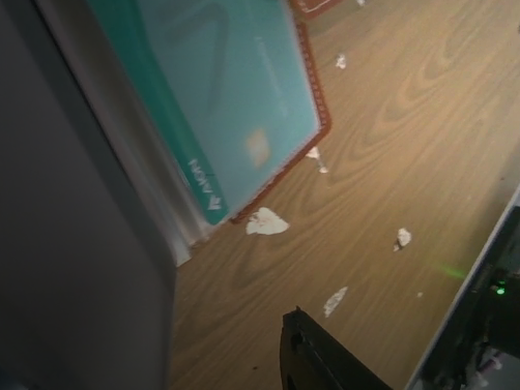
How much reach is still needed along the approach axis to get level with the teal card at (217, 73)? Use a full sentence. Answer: Along the gripper's pointing direction, the teal card at (217, 73) lies ahead of the fingertips by 39 mm.
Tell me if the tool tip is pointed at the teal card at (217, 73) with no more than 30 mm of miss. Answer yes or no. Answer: no
